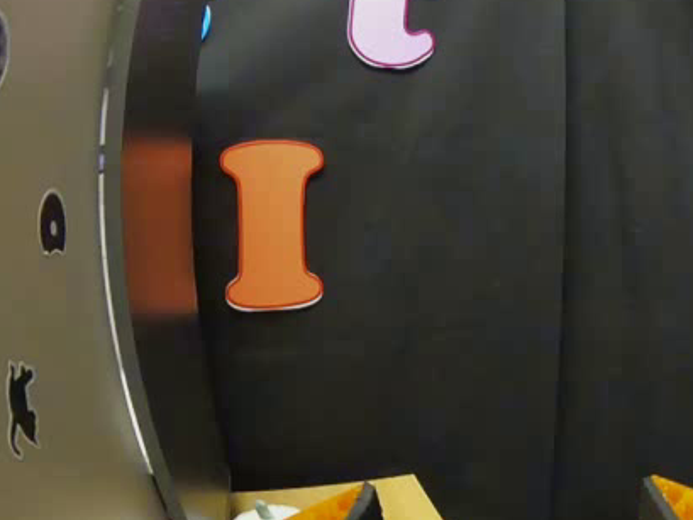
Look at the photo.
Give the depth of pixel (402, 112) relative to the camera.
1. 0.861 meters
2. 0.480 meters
1

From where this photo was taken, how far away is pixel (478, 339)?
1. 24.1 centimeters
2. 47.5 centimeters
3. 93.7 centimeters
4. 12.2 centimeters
3

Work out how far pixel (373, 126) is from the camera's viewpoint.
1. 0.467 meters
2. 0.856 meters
2

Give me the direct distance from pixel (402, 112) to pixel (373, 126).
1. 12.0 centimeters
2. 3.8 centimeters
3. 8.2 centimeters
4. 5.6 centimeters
4

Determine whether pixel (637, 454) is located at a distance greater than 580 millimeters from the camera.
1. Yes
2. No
1

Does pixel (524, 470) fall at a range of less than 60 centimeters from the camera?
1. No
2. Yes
1

